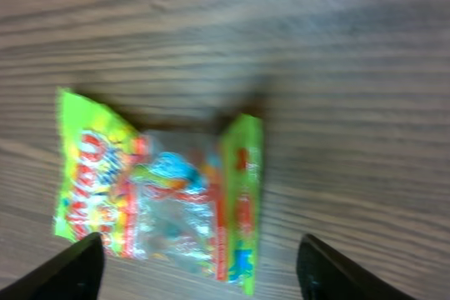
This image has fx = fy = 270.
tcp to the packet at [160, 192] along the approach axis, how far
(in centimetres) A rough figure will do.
8 cm
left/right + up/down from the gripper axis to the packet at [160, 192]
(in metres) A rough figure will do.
0.03 m left; 0.03 m down
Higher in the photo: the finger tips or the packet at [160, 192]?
the packet at [160, 192]
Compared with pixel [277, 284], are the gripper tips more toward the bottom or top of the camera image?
top
